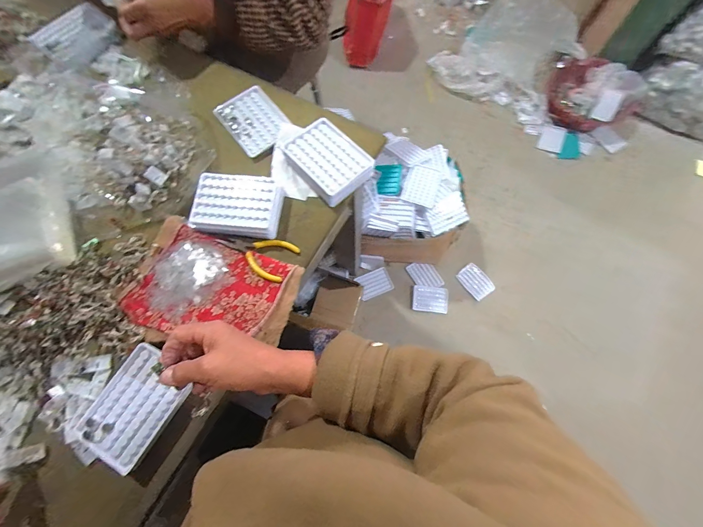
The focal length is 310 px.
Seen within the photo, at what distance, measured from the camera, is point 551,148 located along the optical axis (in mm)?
1335

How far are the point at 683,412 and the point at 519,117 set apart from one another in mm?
1370

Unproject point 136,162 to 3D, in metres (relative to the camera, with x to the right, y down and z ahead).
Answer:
(-0.330, -0.155, 0.472)

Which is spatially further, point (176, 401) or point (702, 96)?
point (702, 96)

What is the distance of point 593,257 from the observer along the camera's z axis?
1.235m

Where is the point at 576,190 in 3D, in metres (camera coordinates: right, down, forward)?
(0.936, -0.302, 1.275)

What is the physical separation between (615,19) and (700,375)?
143.3 centimetres

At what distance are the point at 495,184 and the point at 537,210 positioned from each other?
0.199 m

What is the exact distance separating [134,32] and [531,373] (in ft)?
4.912

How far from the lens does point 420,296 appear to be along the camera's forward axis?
1.152m

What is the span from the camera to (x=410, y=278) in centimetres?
116.8

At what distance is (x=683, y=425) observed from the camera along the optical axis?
1199mm

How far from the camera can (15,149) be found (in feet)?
1.467

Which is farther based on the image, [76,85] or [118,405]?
[76,85]

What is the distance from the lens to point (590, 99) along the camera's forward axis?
132.1 cm

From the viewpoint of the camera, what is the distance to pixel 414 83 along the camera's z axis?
1355 mm

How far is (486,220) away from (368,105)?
2.327ft

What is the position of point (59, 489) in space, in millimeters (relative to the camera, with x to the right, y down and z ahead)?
(-364, 282, 383)

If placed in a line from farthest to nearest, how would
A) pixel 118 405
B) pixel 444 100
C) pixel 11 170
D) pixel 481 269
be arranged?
pixel 444 100, pixel 481 269, pixel 11 170, pixel 118 405

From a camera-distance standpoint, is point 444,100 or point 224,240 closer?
point 224,240

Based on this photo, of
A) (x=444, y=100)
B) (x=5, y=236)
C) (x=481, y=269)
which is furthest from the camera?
(x=444, y=100)

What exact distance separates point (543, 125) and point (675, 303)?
3.004 feet

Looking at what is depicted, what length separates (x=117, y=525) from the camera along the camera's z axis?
1.217ft
